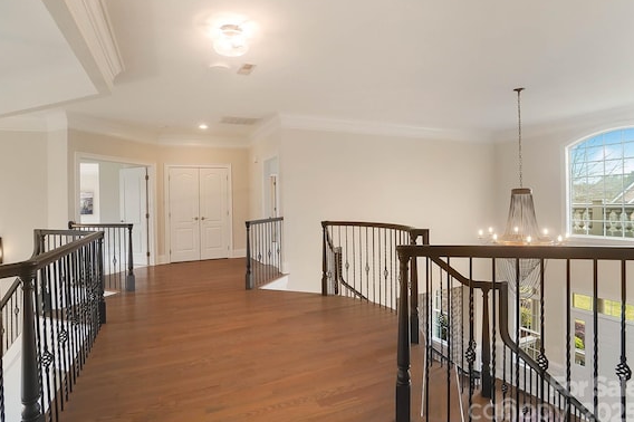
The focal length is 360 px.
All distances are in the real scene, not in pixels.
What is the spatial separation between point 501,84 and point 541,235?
2.25 meters

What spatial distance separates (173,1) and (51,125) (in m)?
4.54

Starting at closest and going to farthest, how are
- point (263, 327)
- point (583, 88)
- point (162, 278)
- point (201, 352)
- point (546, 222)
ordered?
point (201, 352) < point (263, 327) < point (583, 88) < point (162, 278) < point (546, 222)

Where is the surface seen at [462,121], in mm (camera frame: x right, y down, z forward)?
(2911, -1804, 7282)

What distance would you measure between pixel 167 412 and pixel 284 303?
2502 millimetres

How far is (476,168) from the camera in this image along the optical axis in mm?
8526

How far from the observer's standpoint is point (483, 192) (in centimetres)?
866

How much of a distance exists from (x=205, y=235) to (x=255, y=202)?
4.55 feet

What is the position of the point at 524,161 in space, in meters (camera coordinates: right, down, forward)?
(4.56, -1.10, 8.07)

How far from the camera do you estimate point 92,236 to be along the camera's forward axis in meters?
3.38

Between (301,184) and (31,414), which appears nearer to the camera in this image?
(31,414)

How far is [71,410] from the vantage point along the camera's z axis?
2.42 metres

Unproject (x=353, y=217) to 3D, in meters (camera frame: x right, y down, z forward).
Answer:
(0.70, 0.12, 7.07)

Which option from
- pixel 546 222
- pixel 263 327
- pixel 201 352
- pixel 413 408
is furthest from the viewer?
pixel 546 222

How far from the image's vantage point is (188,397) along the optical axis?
8.50 feet

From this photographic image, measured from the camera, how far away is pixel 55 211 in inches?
232

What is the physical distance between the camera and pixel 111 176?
9.32 m

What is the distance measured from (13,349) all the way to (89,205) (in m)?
6.50

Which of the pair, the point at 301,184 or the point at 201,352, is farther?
the point at 301,184

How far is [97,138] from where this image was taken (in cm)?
648

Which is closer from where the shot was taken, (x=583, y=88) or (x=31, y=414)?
(x=31, y=414)

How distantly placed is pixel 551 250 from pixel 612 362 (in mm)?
6591

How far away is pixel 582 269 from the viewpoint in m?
7.00
